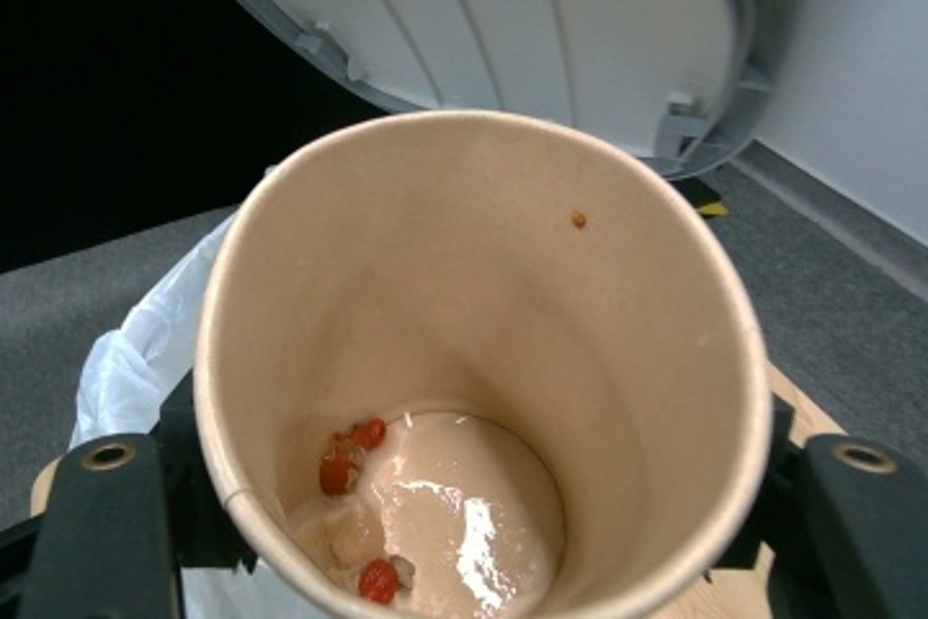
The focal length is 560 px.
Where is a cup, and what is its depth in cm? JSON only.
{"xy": [467, 264], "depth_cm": 13.1}
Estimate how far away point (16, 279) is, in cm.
149.6
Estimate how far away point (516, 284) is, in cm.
13.0
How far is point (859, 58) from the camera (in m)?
1.255
